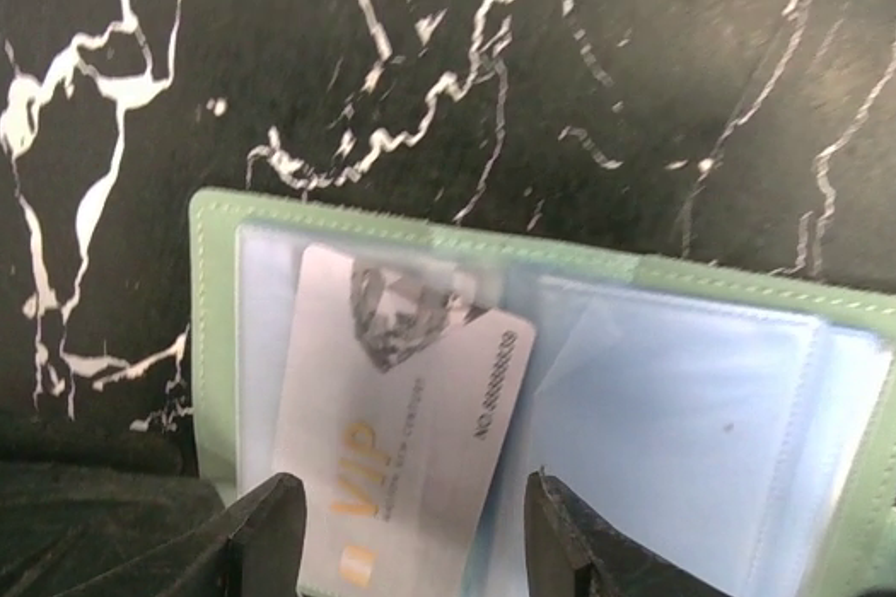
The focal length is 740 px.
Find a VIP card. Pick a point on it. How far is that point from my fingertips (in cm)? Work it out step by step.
Where the fingertips would meet: at (409, 491), depth ≈ 14.9 cm
VIP card: at (398, 437), depth ≈ 16.9 cm
Forward = object depth - fingertip depth = 16.9 - 14.9 = 2.0 cm
Right of the fingertips ≈ -0.4 cm
Down from the fingertips ≈ -1.0 cm
Total distance = √(forward² + right² + down²) = √(2.0² + (-0.4)² + (-1.0)²) = 2.3 cm
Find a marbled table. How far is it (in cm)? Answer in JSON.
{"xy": [748, 125], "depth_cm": 13.5}
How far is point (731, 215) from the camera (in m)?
0.141
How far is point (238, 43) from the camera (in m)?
0.160
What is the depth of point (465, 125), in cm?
15.1
